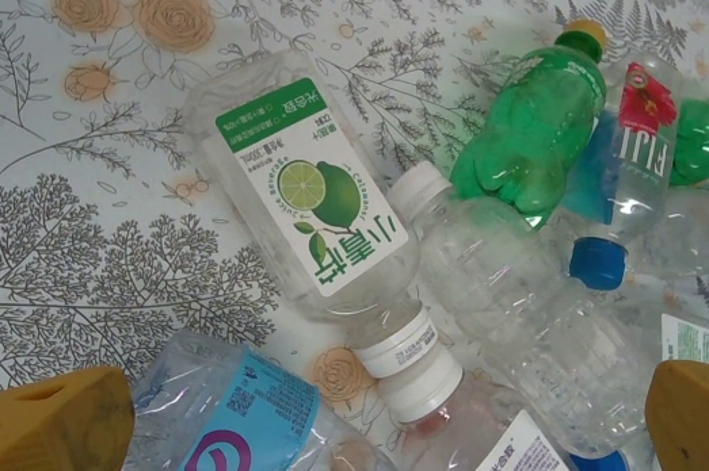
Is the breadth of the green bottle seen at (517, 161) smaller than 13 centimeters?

yes

